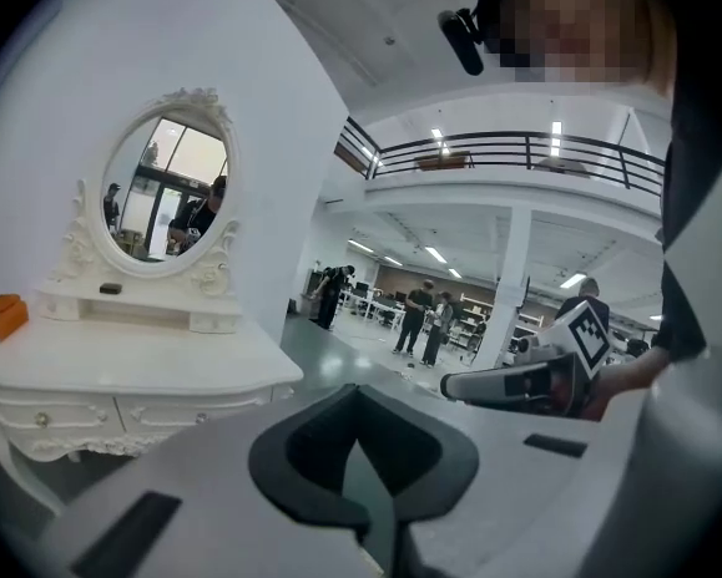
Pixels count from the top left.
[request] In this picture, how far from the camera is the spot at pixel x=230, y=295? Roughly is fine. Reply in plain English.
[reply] The camera is separated from the spot at pixel x=230, y=295 by 0.7 meters.
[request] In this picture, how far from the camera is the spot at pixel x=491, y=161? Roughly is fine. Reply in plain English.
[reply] The camera is separated from the spot at pixel x=491, y=161 by 2.0 meters.
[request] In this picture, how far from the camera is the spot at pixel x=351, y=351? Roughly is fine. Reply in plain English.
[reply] The camera is separated from the spot at pixel x=351, y=351 by 2.9 meters.
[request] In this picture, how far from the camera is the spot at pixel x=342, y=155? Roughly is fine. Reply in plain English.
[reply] The camera is separated from the spot at pixel x=342, y=155 by 2.7 meters.
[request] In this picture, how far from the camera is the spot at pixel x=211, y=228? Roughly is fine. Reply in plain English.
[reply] The camera is separated from the spot at pixel x=211, y=228 by 0.6 meters.
